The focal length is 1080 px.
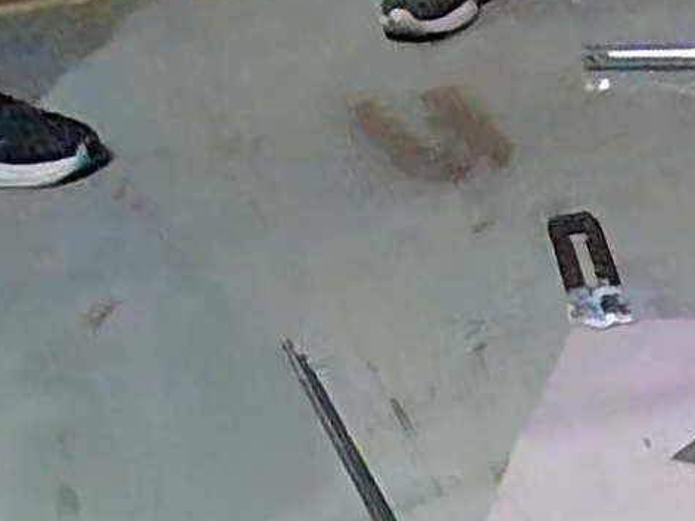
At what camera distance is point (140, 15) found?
5.544ft

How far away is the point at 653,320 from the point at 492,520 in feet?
0.674

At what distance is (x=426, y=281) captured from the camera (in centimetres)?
80.1

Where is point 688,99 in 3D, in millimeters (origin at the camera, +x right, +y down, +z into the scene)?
(339, -163, 1038)

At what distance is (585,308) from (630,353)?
0.205ft

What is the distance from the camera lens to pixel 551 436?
2.084ft

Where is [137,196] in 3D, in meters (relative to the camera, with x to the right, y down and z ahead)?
(-0.176, -0.056, 1.010)

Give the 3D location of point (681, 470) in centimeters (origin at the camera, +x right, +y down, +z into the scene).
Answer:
(19.2, 12.2, 59.8)

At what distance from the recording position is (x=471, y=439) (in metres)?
0.662

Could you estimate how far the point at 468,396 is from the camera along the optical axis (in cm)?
69.7

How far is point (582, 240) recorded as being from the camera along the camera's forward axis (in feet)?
2.714

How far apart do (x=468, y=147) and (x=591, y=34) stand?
1.225 feet

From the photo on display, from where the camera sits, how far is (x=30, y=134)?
1.064 m

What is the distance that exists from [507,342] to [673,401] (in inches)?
5.30

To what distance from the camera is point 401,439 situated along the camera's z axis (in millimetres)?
667

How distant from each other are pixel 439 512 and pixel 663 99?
0.596m

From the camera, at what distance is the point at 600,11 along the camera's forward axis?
131.1cm
